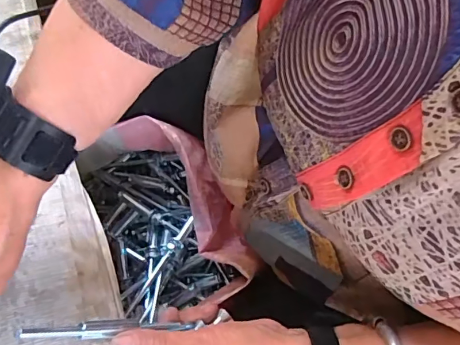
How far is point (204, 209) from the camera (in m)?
0.45
